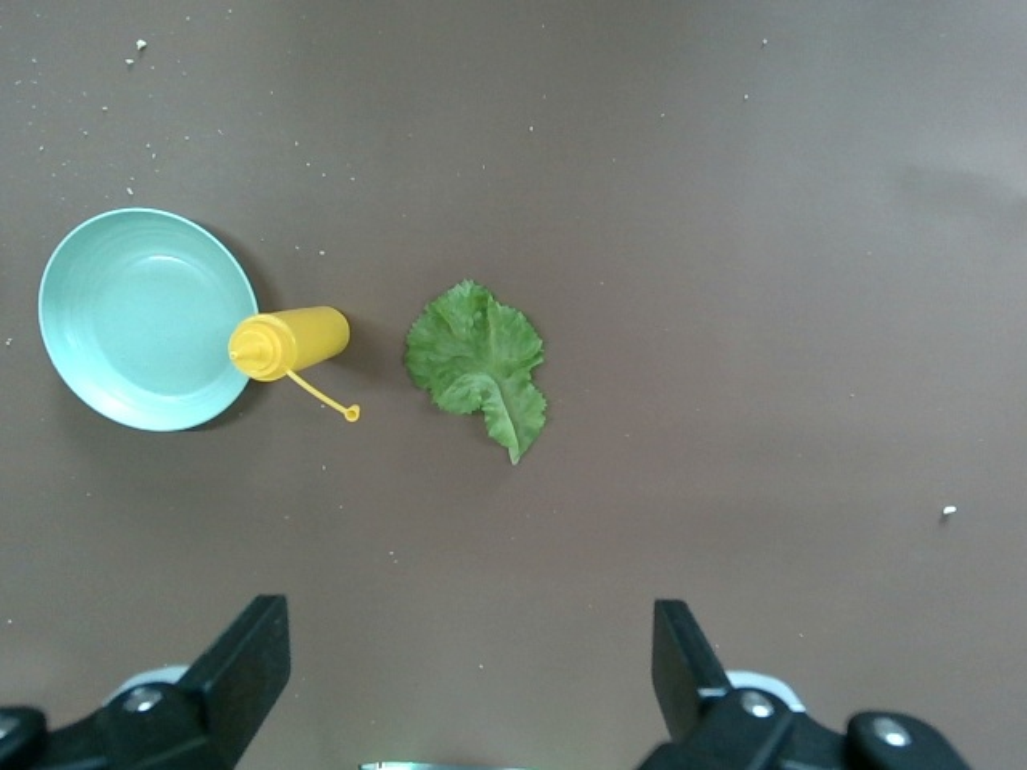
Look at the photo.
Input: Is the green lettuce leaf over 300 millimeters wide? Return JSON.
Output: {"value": false}
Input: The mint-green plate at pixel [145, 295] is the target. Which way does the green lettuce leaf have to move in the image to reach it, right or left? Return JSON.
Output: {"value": "left"}
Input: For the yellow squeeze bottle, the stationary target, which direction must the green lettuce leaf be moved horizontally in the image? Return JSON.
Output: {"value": "left"}
